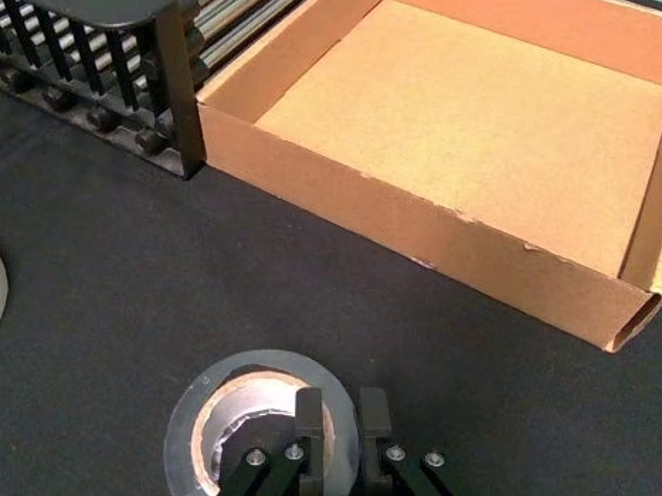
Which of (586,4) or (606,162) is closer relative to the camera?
(606,162)

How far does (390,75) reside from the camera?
12.71 inches

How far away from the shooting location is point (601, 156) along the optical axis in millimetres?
285

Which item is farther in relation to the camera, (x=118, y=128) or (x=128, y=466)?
(x=118, y=128)

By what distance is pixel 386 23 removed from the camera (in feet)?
1.175

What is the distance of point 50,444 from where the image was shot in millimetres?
189

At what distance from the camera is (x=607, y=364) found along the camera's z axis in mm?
214

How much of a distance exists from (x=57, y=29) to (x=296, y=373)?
0.268 m

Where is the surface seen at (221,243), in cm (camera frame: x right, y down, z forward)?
(-4.8, -0.2, 24.5)

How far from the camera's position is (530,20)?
1.115 feet

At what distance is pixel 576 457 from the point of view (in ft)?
0.631

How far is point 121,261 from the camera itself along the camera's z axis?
0.238 m

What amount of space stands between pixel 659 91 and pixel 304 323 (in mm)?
254

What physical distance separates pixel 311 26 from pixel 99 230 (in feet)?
0.518

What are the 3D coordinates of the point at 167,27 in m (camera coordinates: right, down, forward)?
(-0.062, -0.083, 0.207)

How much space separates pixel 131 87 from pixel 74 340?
11.8cm

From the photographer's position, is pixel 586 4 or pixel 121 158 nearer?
pixel 121 158

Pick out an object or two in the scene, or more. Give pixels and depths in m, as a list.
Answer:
- silver tape [236, 430]: 0.184 m
